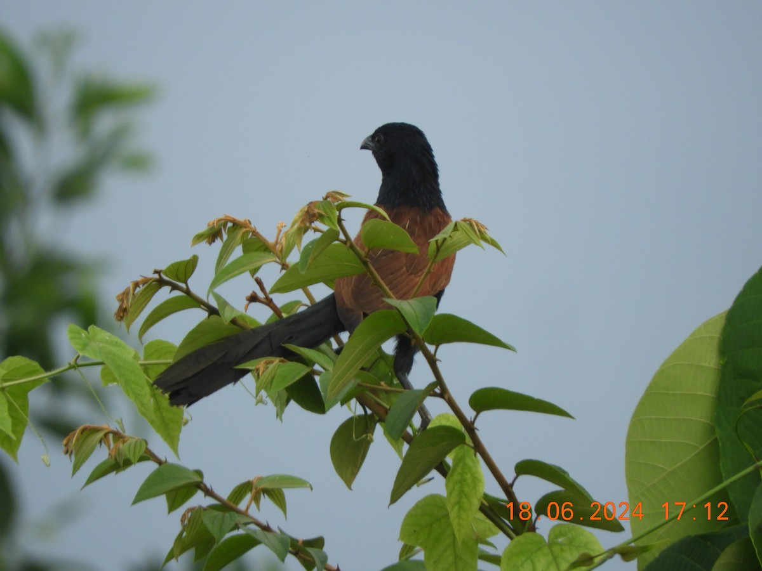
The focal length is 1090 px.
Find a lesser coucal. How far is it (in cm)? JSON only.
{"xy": [351, 292], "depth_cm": 81.7}
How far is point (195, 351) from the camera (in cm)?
63.0
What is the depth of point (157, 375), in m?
0.63
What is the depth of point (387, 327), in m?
0.50
